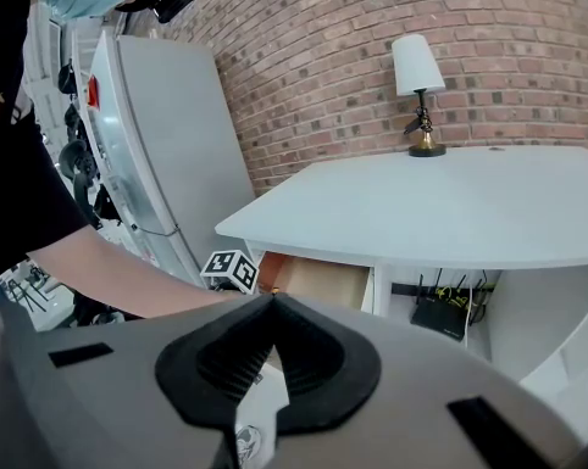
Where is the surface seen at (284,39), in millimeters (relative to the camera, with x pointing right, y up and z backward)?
(-16, 830, -520)

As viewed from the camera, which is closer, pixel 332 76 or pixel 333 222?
pixel 333 222

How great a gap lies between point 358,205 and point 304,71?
66.6cm

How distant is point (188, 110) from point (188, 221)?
0.489 meters

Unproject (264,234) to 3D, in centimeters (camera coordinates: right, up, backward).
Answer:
(-5.6, -0.1, -34.2)

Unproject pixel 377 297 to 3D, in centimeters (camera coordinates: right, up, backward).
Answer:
(16.4, -12.8, -35.2)

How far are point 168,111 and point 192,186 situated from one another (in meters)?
0.333

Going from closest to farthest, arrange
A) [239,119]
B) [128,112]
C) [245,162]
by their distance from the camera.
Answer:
[128,112] < [239,119] < [245,162]

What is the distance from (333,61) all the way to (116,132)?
2.964ft

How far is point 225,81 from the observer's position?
74.6 cm

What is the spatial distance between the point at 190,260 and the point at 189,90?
2.489 ft

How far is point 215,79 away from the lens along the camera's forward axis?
2.191 ft

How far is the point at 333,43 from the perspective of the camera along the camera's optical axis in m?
0.475

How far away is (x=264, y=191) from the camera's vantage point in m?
1.077

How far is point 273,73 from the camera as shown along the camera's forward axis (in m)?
0.639

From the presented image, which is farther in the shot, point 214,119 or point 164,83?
point 214,119

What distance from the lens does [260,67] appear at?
63.8 cm

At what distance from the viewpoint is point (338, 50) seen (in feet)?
1.603

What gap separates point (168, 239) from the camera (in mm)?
629

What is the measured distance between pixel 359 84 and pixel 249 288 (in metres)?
0.776

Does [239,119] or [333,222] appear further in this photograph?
[239,119]

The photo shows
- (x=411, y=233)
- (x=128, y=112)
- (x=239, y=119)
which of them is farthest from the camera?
(x=239, y=119)

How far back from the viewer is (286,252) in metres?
0.408
